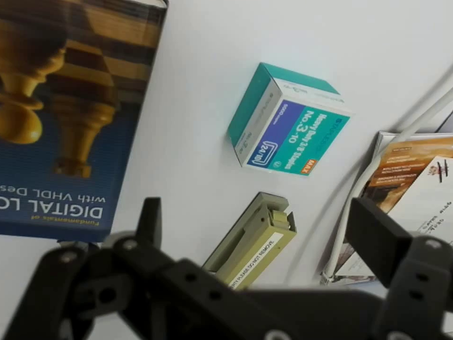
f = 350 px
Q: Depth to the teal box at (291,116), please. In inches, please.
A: about 10.6 in
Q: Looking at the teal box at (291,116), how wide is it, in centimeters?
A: about 8.5 cm
